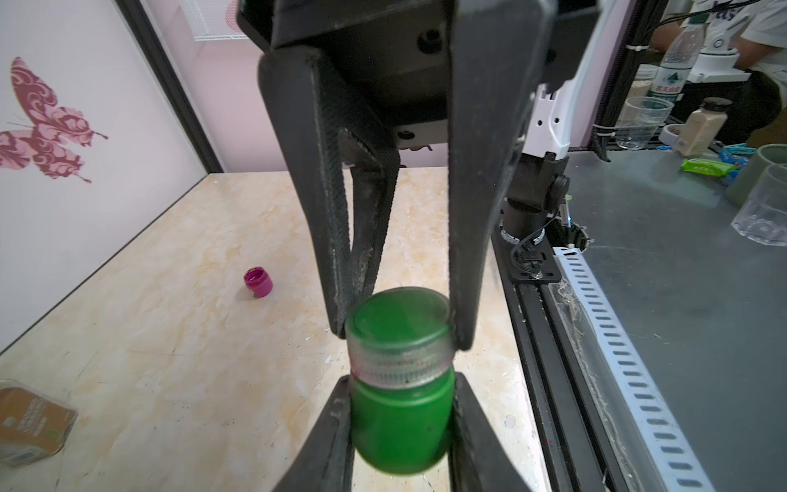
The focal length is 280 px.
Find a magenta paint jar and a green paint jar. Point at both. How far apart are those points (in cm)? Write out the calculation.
Magenta paint jar: pixel (258, 281), depth ≈ 40.8 cm
Green paint jar: pixel (400, 344), depth ≈ 7.1 cm
Gap in the image plane ≈ 20.9 cm
Depth gap = 40.8 − 7.1 = 33.7 cm
Distance = √(gap in the image plane² + depth gap²) = √(20.9² + 33.7²) = 39.7 cm
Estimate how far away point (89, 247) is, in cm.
52.3
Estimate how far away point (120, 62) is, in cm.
57.7
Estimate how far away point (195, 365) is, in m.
0.351
